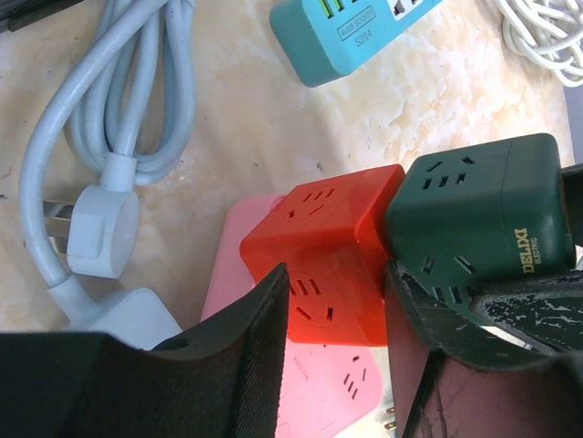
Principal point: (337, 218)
How would the fingertips need to move, in inches along the camera axes x right, y forward, z up, to reach the orange-red cube socket? Give x, y, z. -> (-0.2, -0.2, 0.6)
Hey, could you tell me where the pink power strip sits relative to the gripper camera? Give me x, y, z in inches, with the axes defined as x right, y forward, z up. -> (-0.1, 8.5, -3.4)
